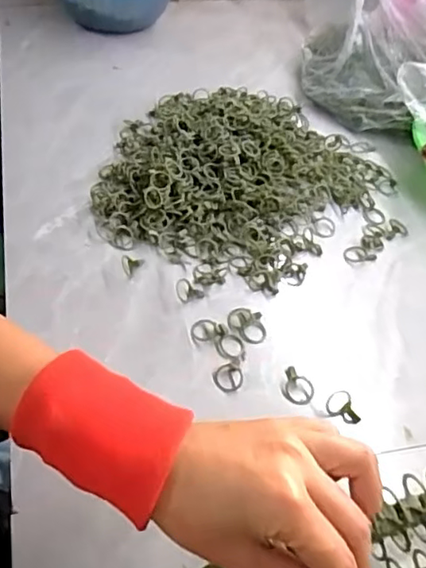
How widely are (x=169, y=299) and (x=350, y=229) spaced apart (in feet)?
0.75

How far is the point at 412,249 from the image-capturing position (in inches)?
24.74

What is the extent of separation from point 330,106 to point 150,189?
12.22 inches

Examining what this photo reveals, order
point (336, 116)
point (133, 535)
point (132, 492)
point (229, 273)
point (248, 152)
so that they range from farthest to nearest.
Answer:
point (336, 116)
point (248, 152)
point (229, 273)
point (133, 535)
point (132, 492)

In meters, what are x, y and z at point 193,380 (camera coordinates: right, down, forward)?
(-0.020, 0.080, 0.484)

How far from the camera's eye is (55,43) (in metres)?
0.79

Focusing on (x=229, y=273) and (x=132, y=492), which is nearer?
(x=132, y=492)

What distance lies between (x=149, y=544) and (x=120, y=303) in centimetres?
20.8

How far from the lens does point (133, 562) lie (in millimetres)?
389

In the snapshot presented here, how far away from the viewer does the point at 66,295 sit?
1.677 ft

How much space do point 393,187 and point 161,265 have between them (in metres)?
0.31

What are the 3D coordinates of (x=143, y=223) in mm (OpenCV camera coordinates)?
(-75, -65, 565)

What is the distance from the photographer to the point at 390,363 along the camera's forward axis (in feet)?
1.76

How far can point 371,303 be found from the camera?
1.888ft

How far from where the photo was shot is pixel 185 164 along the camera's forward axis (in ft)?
1.99

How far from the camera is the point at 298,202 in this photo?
2.044 ft

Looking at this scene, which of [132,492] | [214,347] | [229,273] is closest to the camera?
[132,492]

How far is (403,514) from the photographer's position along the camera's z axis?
0.38 m

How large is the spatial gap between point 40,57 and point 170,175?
0.35m

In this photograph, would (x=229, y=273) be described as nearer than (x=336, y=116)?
Yes

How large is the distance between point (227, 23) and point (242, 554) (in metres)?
0.82

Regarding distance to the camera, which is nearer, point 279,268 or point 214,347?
point 214,347

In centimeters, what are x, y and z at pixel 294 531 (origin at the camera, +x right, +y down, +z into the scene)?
(3.5, 11.4, 28.2)
